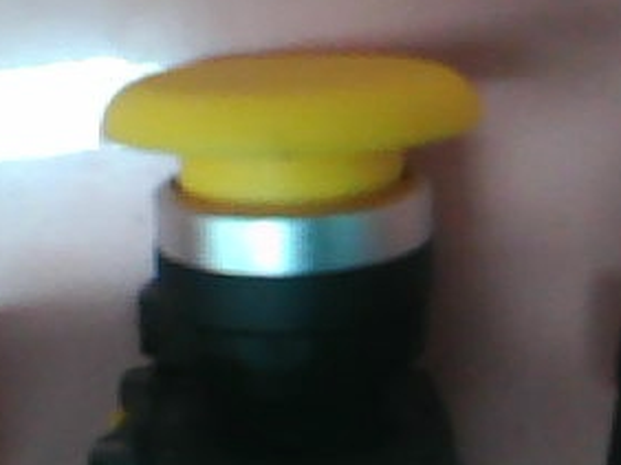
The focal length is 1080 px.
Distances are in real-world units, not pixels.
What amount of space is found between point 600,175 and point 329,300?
0.161 feet

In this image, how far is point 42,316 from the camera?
13.7 cm

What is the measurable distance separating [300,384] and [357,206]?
1.8 centimetres

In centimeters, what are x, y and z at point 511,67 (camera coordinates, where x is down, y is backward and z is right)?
(-2.0, -13.3, 2.5)

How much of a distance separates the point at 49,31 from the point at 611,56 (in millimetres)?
69

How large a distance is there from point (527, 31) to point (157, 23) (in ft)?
0.148

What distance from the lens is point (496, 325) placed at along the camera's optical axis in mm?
138

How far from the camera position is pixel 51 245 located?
0.135 meters

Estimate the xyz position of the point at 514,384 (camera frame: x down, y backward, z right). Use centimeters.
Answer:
(1.9, -14.0, 2.5)

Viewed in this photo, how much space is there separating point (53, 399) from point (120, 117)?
1.90 inches

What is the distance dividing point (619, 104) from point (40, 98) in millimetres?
71

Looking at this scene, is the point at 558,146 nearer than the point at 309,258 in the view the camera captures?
No

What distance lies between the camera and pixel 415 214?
107 millimetres

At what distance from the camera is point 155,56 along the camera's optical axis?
131 mm

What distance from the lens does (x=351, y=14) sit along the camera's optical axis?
13.1 cm

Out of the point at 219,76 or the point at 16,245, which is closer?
the point at 219,76

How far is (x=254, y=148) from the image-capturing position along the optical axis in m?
0.099

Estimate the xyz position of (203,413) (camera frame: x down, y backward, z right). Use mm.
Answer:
(18, -111, -11)

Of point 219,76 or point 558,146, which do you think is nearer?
point 219,76

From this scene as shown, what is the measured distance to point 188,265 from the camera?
104 millimetres

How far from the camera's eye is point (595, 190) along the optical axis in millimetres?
136
